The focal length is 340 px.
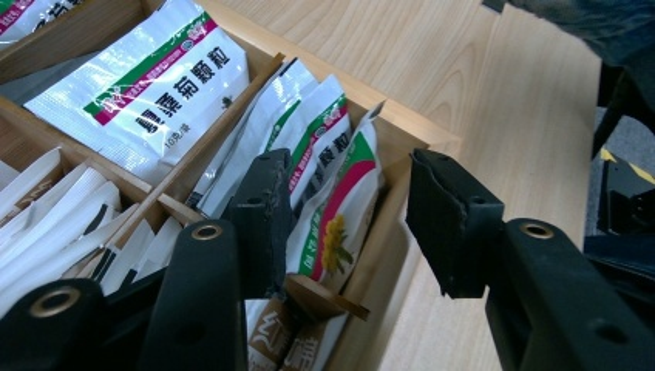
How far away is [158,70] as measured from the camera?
0.117 m

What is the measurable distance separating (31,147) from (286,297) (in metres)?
0.106

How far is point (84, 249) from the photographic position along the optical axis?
89 mm

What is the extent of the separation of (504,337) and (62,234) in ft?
0.373

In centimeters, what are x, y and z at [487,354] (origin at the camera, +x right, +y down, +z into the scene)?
(8.4, 8.9, 17.3)

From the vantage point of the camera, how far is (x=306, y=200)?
117 mm

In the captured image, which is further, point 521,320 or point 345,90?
point 345,90

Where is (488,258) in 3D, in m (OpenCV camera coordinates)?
(0.038, 0.017, 0.077)

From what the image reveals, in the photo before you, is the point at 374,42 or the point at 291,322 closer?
the point at 291,322

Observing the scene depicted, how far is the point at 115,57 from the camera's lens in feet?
0.364

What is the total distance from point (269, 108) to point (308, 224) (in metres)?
0.043

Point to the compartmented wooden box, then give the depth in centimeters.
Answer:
(402,135), 13.2 centimeters

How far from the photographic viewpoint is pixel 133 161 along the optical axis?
0.349 feet

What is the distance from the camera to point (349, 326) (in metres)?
0.095

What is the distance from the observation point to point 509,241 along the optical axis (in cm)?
7.0

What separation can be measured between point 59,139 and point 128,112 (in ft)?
0.070

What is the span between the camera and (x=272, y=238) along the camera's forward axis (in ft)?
0.252

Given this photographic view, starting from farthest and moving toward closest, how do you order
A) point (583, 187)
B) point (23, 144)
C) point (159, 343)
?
point (583, 187) → point (23, 144) → point (159, 343)
